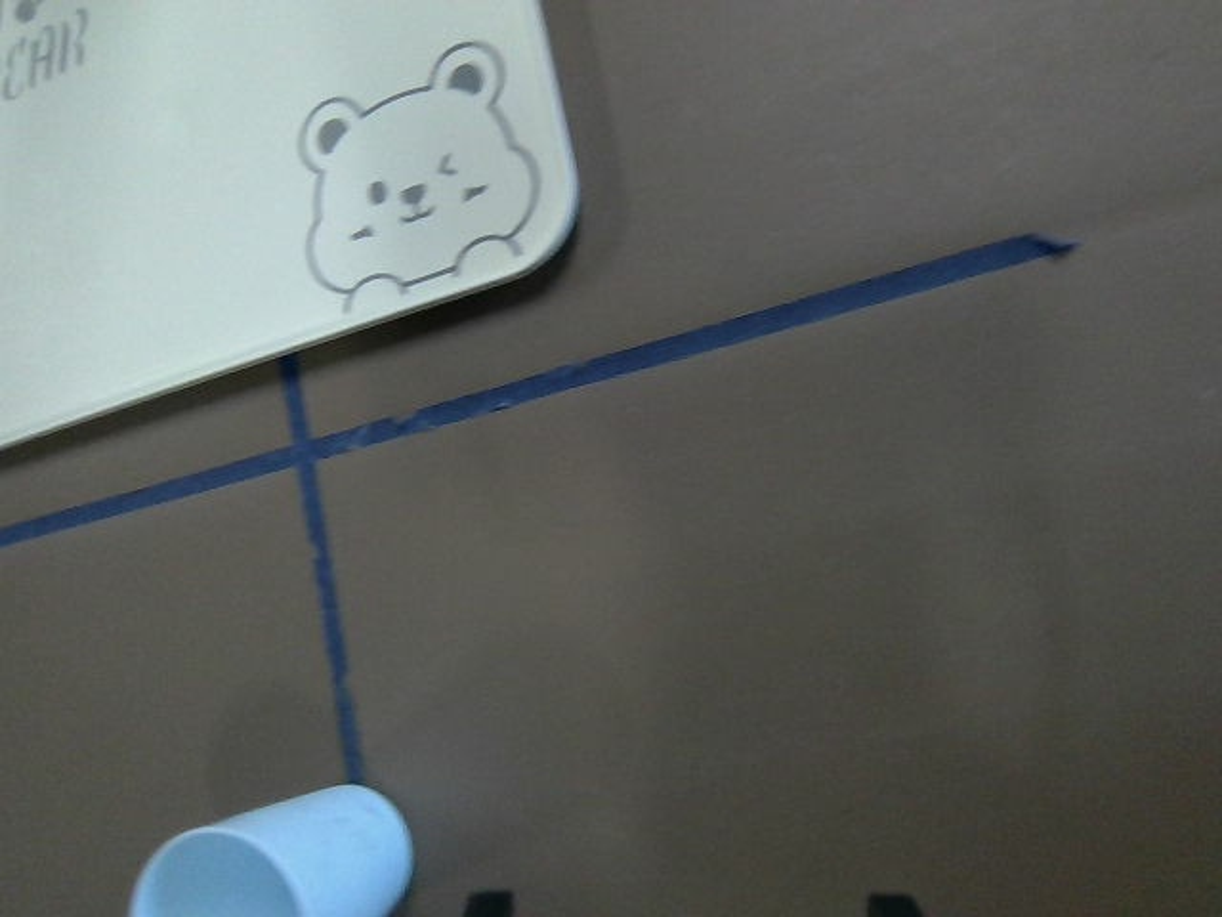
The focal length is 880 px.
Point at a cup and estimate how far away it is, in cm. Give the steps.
Location: (329, 851)
Edges: (157, 851), (411, 851)
Size in pixels = 411 - 157 = 254 px
True size ≈ 9.7 cm
Depth = focal length · true size / size in pixels = 880 · 9.7 / 254 = 33.6 cm
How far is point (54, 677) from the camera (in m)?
0.437
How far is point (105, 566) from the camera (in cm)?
43.0
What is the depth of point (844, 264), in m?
0.334
